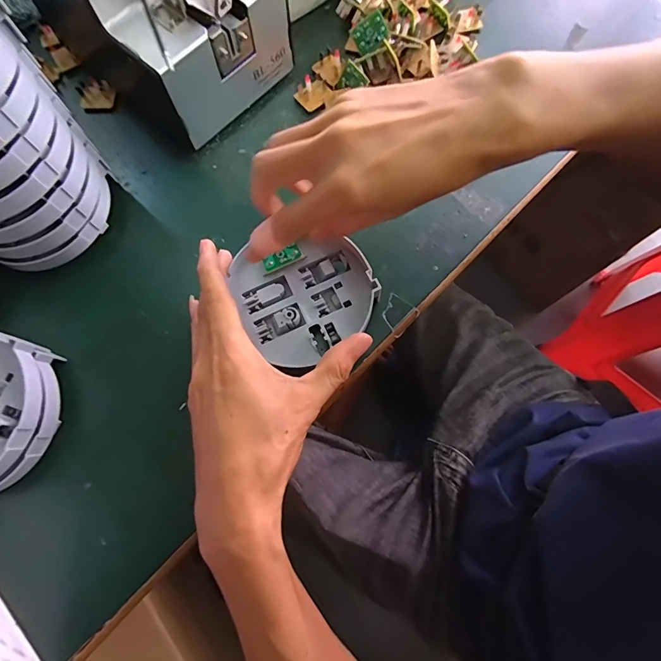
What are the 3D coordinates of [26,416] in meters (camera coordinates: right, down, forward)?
(-0.185, 0.052, 0.241)

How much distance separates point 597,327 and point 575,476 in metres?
0.70

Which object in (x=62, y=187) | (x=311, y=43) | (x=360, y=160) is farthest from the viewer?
(x=311, y=43)

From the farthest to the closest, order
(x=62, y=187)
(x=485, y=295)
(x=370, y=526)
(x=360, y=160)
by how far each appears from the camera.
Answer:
1. (x=485, y=295)
2. (x=370, y=526)
3. (x=62, y=187)
4. (x=360, y=160)

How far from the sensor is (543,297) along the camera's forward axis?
101.1 centimetres

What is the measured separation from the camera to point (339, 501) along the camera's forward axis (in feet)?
1.44

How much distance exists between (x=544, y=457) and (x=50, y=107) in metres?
0.51

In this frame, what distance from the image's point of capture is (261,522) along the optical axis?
0.680ft

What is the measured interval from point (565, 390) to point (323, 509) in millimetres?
325

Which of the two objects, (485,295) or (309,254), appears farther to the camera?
(485,295)

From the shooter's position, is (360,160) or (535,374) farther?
(535,374)

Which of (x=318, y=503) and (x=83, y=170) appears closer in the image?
(x=83, y=170)

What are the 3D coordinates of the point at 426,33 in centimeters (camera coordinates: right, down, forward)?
(8.9, -27.5, 36.6)

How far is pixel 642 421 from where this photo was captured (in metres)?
0.33

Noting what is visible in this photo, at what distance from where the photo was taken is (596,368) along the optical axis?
852mm

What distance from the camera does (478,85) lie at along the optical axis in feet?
0.66

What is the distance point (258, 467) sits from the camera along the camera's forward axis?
212mm

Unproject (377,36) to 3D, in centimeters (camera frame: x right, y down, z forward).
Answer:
(4.1, -25.8, 34.7)

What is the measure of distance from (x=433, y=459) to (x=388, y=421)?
0.62m

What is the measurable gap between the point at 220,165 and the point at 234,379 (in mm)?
210

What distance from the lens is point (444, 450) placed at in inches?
17.93

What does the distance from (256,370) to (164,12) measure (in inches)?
10.43

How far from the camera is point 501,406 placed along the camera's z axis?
1.574 ft
